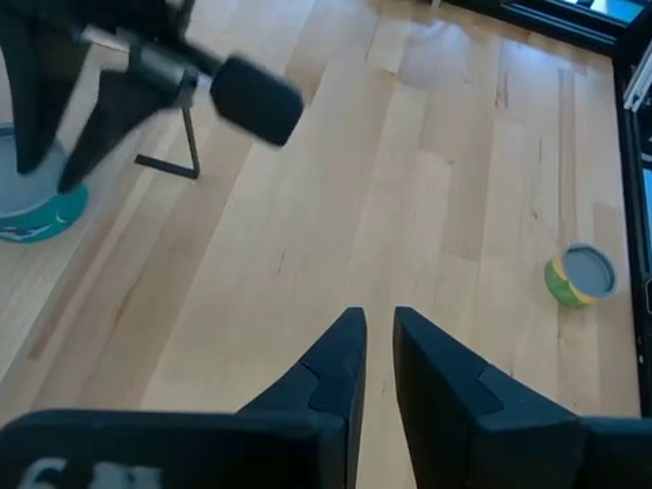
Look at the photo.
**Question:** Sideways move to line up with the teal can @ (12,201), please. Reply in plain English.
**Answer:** Close to 18.8 cm left.

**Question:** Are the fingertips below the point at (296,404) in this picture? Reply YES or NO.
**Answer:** NO.

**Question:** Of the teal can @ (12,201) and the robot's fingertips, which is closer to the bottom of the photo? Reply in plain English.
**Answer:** The robot's fingertips are nearer the bottom of the photo than the teal can @ (12,201).

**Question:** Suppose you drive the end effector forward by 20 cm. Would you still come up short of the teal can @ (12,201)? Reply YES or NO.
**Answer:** NO

